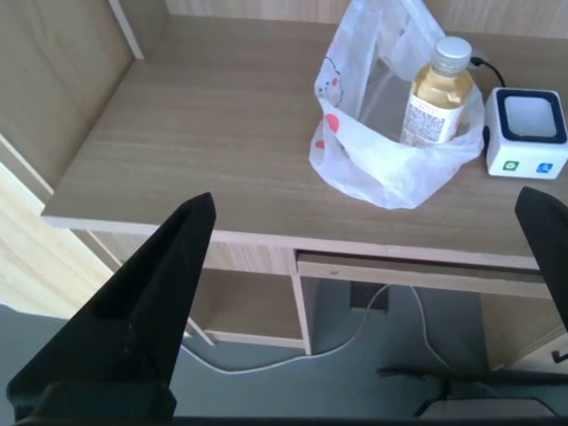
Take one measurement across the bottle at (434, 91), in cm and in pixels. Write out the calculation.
Actual span ≈ 5.9 cm
Edges: (413, 84), (464, 102)
Span in the image = sqrt((464 - 413)^2 + (102 - 84)^2) = 54 px
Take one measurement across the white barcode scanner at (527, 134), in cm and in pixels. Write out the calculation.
Actual span ≈ 11.9 cm
Edges: (526, 177), (530, 90)
Span in the image = sqrt((530 - 526)^2 + (177 - 90)^2) = 87 px
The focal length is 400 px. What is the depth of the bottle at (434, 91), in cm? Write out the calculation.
Depth = focal length * actual span / span in the image = 400 * 5.9 / 54 = 43.7 cm
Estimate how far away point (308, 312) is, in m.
0.842
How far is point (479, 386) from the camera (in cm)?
102.9
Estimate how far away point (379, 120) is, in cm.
57.9
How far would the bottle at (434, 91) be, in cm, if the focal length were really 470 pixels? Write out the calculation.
Depth = focal length * actual span / span in the image = 470 * 5.9 / 54 = 51.4 cm
